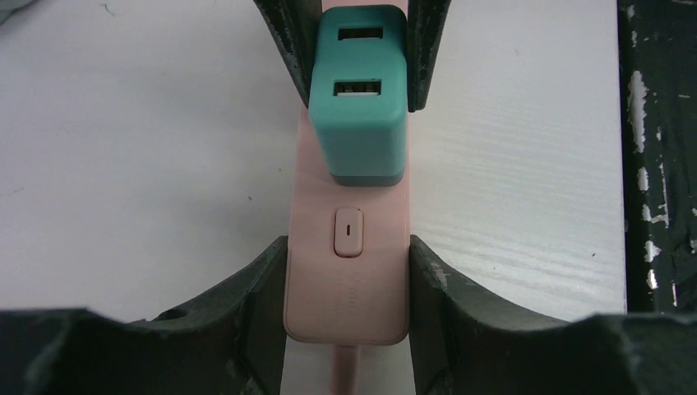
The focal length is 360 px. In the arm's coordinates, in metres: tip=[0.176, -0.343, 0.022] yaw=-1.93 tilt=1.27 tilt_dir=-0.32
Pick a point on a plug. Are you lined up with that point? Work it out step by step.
Plug: pixel (358, 106)
Where the gripper would land if lowered straight down: (349, 243)
Gap right in the picture ≈ 0.011 m
Gap up in the picture ≈ 0.017 m
Picture right, in the arm's axes = (cos(yaw), sin(yaw)) = (cos(-1.93), sin(-1.93)) = (-0.352, -0.936)
Picture up, in the arm's axes = (-sin(yaw), cos(yaw)) = (0.936, -0.352)
Move = gap right × picture right + gap up × picture up = 0.011 × (-0.352, -0.936) + 0.017 × (0.936, -0.352) = (0.012, -0.016) m
New position = tip + move = (0.176, -0.343) + (0.012, -0.016) = (0.188, -0.359) m
Length of the move = √(0.012² + (-0.016)²) = 0.02000 m
Lined up (within 0.02 m)? 0.02000 ≥ 0.02, so no
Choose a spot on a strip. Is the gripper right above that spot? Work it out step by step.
Strip: pixel (348, 313)
Where the gripper would land if lowered straight down: (349, 243)
Gap right in the picture ≈ 0.002 m
Gap up in the picture ≈ -0.029 m
Picture right, in the arm's axes = (cos(yaw), sin(yaw)) = (cos(-1.93), sin(-1.93)) = (-0.352, -0.936)
Picture up, in the arm's axes = (-sin(yaw), cos(yaw)) = (0.936, -0.352)
Move = gap right × picture right + gap up × picture up = 0.002 × (-0.352, -0.936) + (-0.029) × (0.936, -0.352) = (-0.028, 0.008) m
New position = tip + move = (0.176, -0.343) + (-0.028, 0.008) = (0.148, -0.335) m
Length of the move = √((-0.028)² + 0.008²) = 0.029 m
Lined up (within 0.02 m)? 0.029 ≥ 0.02, so no
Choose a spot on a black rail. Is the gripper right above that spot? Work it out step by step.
Black rail: pixel (658, 164)
Where the gripper would land if lowered straight down: (349, 243)
Gap right in the picture ≈ 0.143 m
Gap up in the picture ≈ 0.038 m
Picture right, in the arm's axes = (cos(yaw), sin(yaw)) = (cos(-1.93), sin(-1.93)) = (-0.352, -0.936)
Picture up, in the arm's axes = (-sin(yaw), cos(yaw)) = (0.936, -0.352)
Move = gap right × picture right + gap up × picture up = 0.143 × (-0.352, -0.936) + 0.038 × (0.936, -0.352) = (-0.015, -0.147) m
New position = tip + move = (0.176, -0.343) + (-0.015, -0.147) = (0.161, -0.490) m
Length of the move = √((-0.015)² + (-0.147)²) = 0.148 m
Lined up (within 0.02 m)? 0.148 ≥ 0.02, so no
